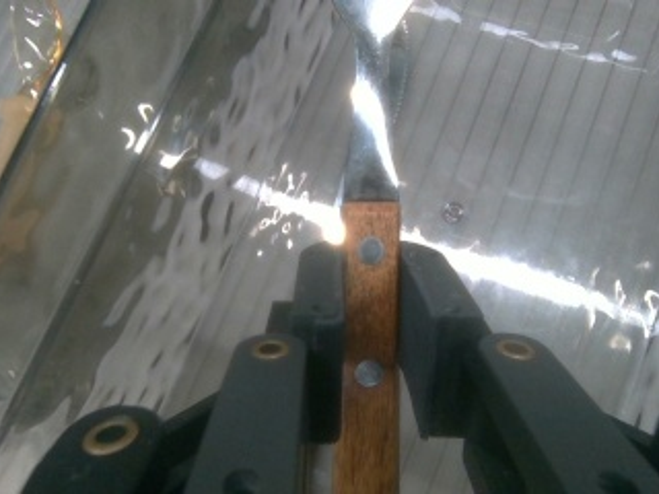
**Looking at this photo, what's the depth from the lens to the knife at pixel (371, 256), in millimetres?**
about 89 millimetres

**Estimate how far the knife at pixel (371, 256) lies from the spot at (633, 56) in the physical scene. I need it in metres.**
about 0.156 metres

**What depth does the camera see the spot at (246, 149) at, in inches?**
about 6.2 inches

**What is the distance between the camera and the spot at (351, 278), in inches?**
about 3.5 inches

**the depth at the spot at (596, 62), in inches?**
about 6.8 inches

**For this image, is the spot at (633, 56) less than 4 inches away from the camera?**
no

